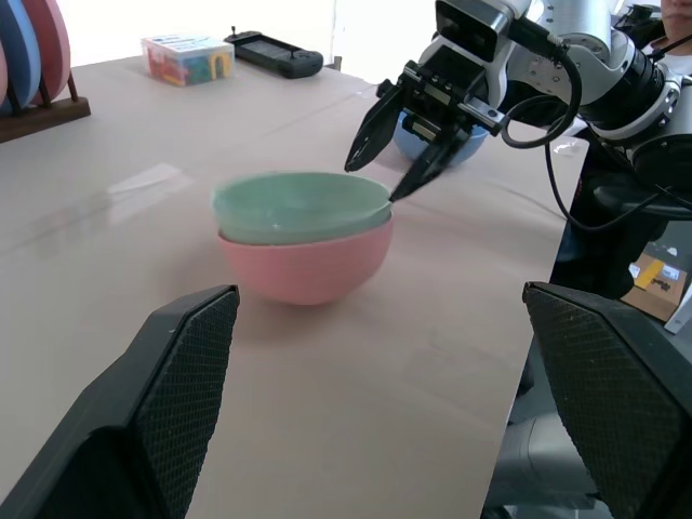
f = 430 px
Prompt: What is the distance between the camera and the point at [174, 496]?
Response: around 6.6 cm

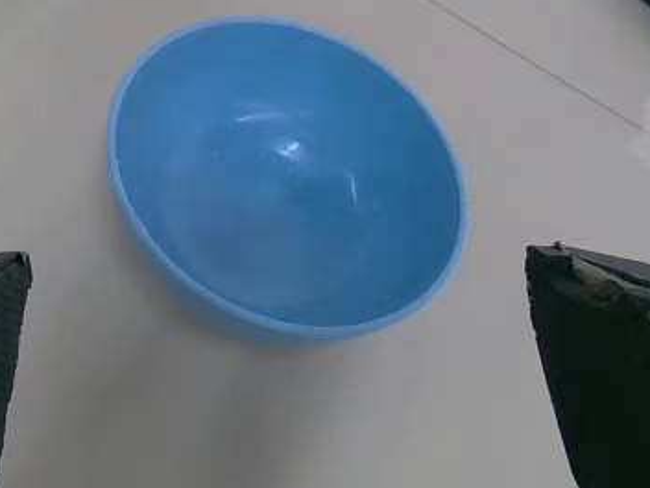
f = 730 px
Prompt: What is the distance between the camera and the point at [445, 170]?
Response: around 28.8 cm

